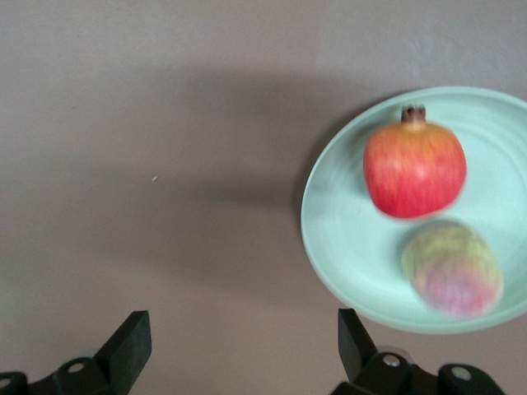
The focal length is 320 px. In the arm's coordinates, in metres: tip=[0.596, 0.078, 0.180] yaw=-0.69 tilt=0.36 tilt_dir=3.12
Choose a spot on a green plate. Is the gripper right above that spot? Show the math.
Green plate: at (354, 243)
Where the gripper would land: (299, 207)
Error right in the image ≈ 0.055 m
Error up in the image ≈ -0.041 m
Image right, in the arm's axes = (cos(yaw), sin(yaw)) = (cos(-0.69), sin(-0.69)) = (0.771, -0.637)
Image up, in the arm's axes = (-sin(yaw), cos(yaw)) = (0.637, 0.771)
Move = error right × image right + error up × image up = 0.055 × (0.771, -0.637) + (-0.041) × (0.637, 0.771) = (0.016, -0.067) m
New position = tip + move = (0.596, 0.078) + (0.016, -0.067) = (0.612, 0.011) m
Length of the move = √(0.016² + (-0.067)²) = 0.069 m
Lined up (within 0.02 m)? 0.069 ≥ 0.02, so no
